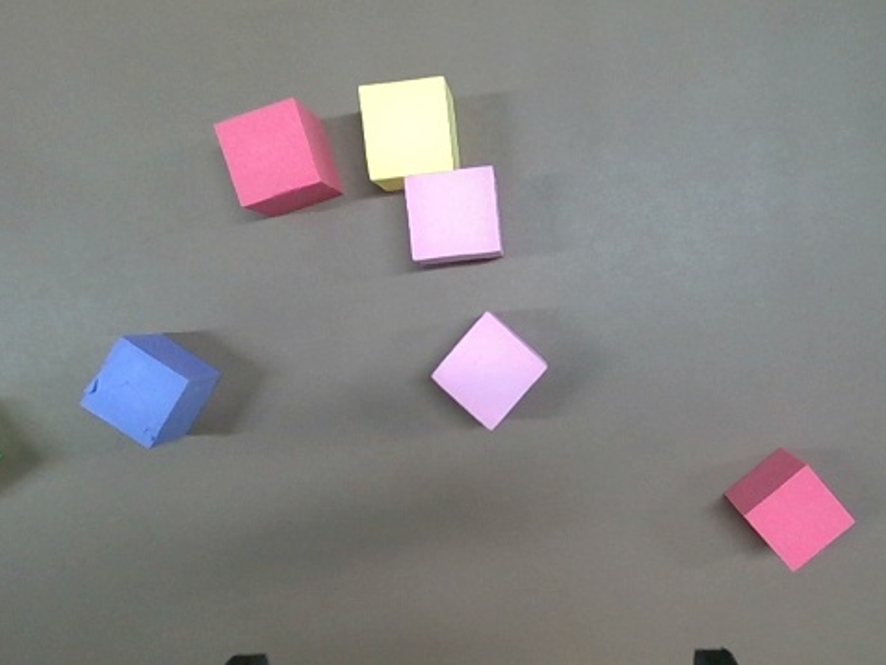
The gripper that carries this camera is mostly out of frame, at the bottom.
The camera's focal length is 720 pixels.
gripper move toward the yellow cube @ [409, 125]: left 0.07 meters, then up 0.21 meters, then forward 0.36 meters
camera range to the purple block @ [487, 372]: 0.52 meters
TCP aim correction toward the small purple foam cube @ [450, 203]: left 0.04 meters, then up 0.16 meters
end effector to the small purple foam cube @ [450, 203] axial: 0.36 meters
